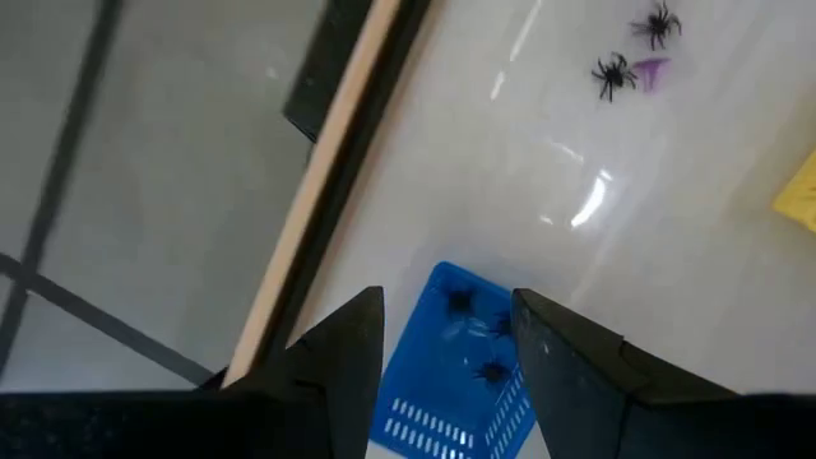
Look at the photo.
Quick check: does the black spider at column 661, row 21 need to move right to match the stationary gripper's horizontal position?
No.

is the blue basket at column 449, row 415 left or right of the black spider at column 661, row 21 in this picture?
Left.

Horizontally in the photo, is the path from the blue basket at column 449, row 415 to the small purple decoration at column 647, row 68 to the right or to the left?
Right.

Quick question: up or down in the image to get the gripper away from the small purple decoration at column 647, row 68?
Down.

For the gripper to avoid the black spider at column 661, row 21, is the correct image-space direction down or up?
Down.

To drag the blue basket at column 449, row 415 across to the black spider at column 661, row 21, does it go up or down in the image?
Up.

